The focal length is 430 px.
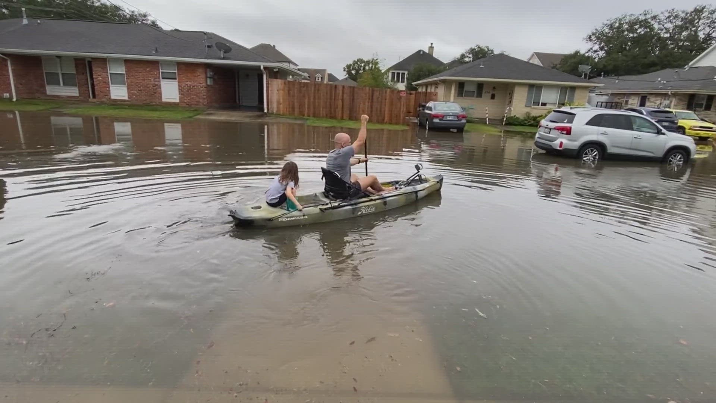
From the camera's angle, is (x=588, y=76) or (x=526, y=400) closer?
(x=526, y=400)

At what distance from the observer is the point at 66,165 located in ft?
30.1

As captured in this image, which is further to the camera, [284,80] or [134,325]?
[284,80]

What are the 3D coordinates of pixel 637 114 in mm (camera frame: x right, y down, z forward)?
(8895, -2759, 13547)

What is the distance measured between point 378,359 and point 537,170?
9.69 meters

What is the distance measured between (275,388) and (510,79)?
26519mm

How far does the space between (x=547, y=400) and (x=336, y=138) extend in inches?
184

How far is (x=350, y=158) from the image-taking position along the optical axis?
6.72 m

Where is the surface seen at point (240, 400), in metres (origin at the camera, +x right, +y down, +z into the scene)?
(-0.81, 1.38, 2.96)

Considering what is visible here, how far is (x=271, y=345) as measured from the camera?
140 inches

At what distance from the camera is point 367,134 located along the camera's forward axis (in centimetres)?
1784

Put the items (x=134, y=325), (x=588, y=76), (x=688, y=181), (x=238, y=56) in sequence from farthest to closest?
1. (x=588, y=76)
2. (x=238, y=56)
3. (x=688, y=181)
4. (x=134, y=325)

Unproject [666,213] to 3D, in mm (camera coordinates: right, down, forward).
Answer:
(5710, 224, 7867)

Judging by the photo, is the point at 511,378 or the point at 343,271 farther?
the point at 343,271

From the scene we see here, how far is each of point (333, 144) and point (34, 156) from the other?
27.0 ft

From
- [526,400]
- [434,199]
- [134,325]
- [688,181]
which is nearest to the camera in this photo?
[526,400]

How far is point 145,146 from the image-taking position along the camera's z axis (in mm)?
12078

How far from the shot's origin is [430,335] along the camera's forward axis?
12.5 ft

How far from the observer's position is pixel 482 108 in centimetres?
2812

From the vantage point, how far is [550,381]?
3.33 metres

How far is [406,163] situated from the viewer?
11664 mm

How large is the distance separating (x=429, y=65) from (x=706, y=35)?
107ft

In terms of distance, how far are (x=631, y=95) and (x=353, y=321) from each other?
38.2m
